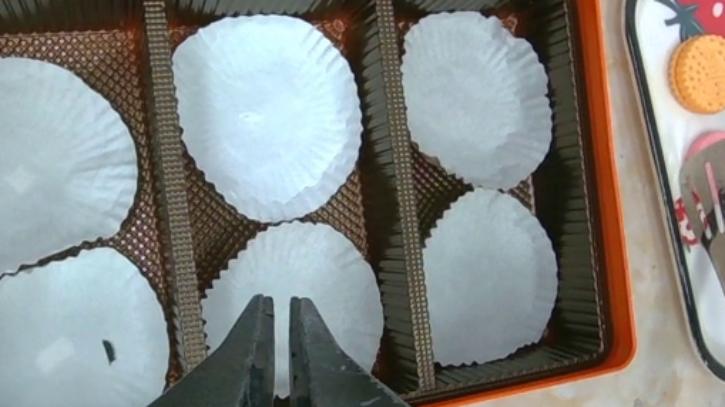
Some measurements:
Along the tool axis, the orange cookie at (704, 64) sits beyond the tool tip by 23 cm.
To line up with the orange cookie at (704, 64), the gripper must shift right.
